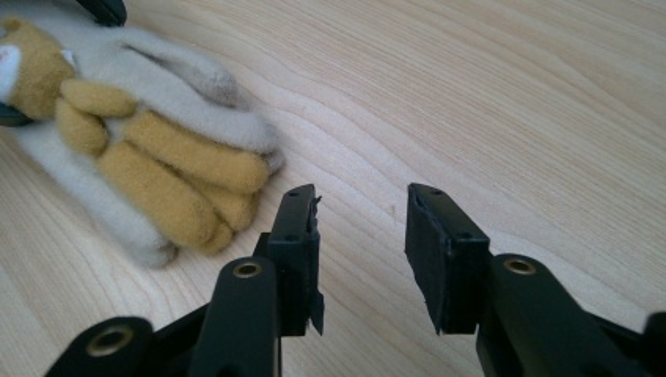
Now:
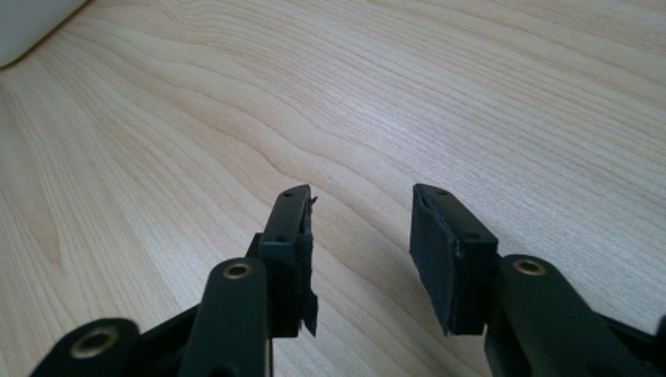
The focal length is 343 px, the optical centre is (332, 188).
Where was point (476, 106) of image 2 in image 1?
[414, 64]
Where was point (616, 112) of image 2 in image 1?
[503, 74]
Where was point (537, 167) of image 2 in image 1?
[453, 105]
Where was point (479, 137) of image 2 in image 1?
[415, 85]
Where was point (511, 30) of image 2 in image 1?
[439, 16]
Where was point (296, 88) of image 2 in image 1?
[274, 42]
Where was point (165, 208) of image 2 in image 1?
hidden
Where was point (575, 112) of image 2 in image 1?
[478, 72]
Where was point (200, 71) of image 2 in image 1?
[185, 22]
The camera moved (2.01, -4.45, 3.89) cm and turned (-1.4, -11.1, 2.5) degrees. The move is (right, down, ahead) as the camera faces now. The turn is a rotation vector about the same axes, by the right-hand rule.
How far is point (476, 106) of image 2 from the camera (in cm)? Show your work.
In image 1: (414, 64)
Lens distortion: small
With the camera's turn undone = (414, 64) rotated by (1.4, 11.1, -2.5) degrees = (484, 40)
Parallax in y = 40 - 106 = -66 px
Pixels from centre = 40 - 188 = -148 px
Depth = (focal length · move down - pixels from centre · move ahead) / parallax = (343 · (-4.45) - (-148) · 3.89) / (-66) = (-1526.35 - (-575.72)) / (-66) = -950.63 / (-66) = 14.4 cm
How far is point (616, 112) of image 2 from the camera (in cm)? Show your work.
In image 1: (503, 74)
Lens distortion: small
With the camera's turn undone = (503, 74) rotated by (1.4, 11.1, -2.5) degrees = (592, 39)
Parallax in y = 39 - 112 = -73 px
Pixels from centre = 39 - 188 = -149 px
Depth = (focal length · move down - pixels from centre · move ahead) / parallax = (343 · (-4.45) - (-149) · 3.89) / (-73) = (-1526.35 - (-579.61)) / (-73) = -946.74 / (-73) = 13.0 cm
